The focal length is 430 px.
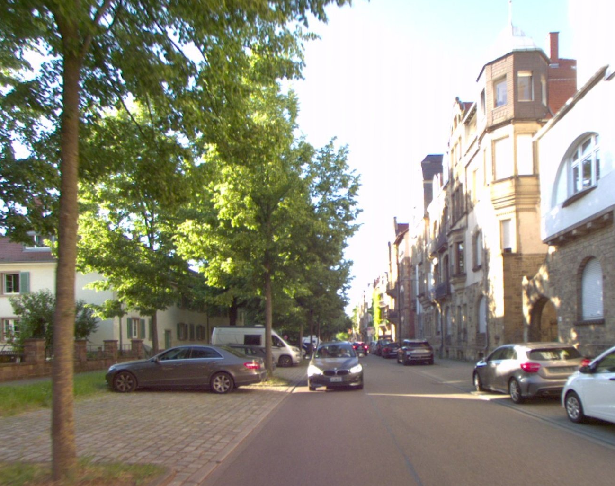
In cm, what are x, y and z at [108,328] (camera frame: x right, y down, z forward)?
(-1201, 523, 2654)

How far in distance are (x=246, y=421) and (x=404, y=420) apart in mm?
3327

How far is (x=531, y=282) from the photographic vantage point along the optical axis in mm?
17452

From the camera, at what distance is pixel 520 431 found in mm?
7209

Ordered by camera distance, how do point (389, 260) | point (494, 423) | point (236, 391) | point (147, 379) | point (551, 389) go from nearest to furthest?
point (494, 423)
point (551, 389)
point (147, 379)
point (236, 391)
point (389, 260)

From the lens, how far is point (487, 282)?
22319mm

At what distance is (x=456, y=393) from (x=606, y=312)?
5.00m

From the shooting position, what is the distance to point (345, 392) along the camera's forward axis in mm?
13354

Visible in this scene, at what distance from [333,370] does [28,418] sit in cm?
797

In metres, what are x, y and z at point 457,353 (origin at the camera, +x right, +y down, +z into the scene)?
(10.08, 7.25, 27.36)

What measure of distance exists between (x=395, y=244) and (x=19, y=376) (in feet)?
146

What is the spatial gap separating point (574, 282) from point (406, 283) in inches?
1428

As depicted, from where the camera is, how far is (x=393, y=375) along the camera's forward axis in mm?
19990

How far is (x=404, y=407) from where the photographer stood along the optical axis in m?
10.2

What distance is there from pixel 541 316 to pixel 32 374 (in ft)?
67.4

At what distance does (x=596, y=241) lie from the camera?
509 inches

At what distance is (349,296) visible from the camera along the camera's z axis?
42930mm

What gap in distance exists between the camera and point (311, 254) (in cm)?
1659

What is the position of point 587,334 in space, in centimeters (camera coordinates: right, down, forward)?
(895, 283, 1289)

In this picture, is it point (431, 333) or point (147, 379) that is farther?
point (431, 333)

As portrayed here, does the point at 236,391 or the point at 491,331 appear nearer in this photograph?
the point at 236,391

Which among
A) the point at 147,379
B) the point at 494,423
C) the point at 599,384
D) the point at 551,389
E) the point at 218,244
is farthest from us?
the point at 218,244

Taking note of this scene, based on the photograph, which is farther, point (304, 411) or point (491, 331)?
point (491, 331)
